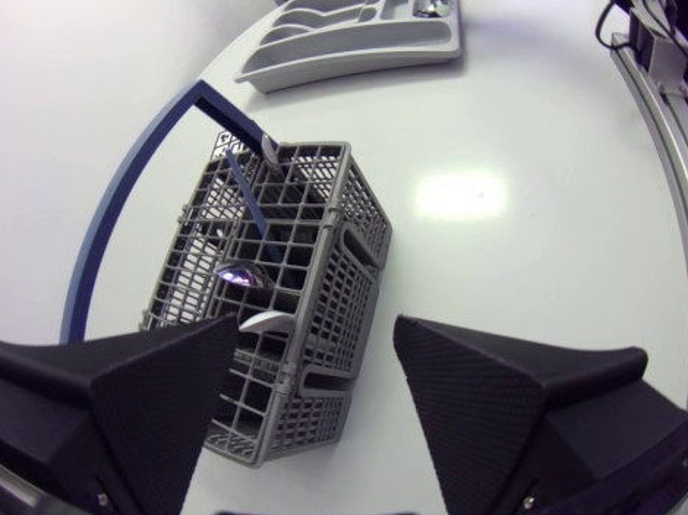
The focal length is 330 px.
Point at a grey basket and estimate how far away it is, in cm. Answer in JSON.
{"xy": [281, 410], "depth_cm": 16.9}
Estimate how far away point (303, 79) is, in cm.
47.7
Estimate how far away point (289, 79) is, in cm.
48.4
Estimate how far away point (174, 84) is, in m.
0.74
